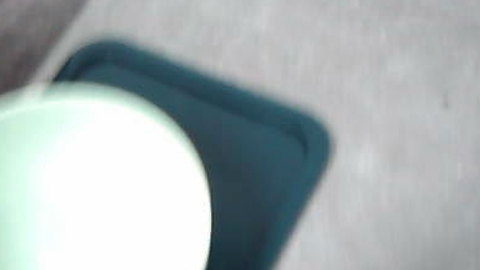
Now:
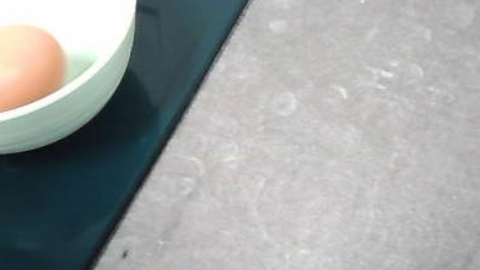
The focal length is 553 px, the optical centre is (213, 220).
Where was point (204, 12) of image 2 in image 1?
[279, 183]
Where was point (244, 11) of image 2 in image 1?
[324, 180]
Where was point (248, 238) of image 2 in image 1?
out of view
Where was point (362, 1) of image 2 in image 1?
[460, 174]
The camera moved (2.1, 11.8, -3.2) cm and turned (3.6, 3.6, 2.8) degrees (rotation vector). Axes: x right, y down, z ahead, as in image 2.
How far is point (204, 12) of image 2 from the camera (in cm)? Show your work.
Same point in image 1: (279, 183)
Lens distortion: small
Without the rotation = (279, 183) rotated by (-3.6, -3.6, -2.8) degrees = (243, 216)
Parallax in y = 216 - 12 = 204 px
Pixels from centre = 216 - 220 = -4 px
Depth = (focal length * move down - pixels from centre * move ahead) / parallax = (553 * 11.8 - (-4) * (-3.2)) / 204 = (6525.4 - 12.8) / 204 = 6512.6 / 204 = 31.9 cm
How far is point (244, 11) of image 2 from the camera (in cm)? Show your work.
Same point in image 1: (324, 180)
Lens distortion: small
Without the rotation = (324, 180) rotated by (-3.6, -3.6, -2.8) degrees = (287, 211)
Parallax in y = 211 - 11 = 200 px
Pixels from centre = 211 - 220 = -9 px
Depth = (focal length * move down - pixels from centre * move ahead) / parallax = (553 * 11.8 - (-9) * (-3.2)) / 200 = (6525.4 - 28.8) / 200 = 6496.6 / 200 = 32.5 cm
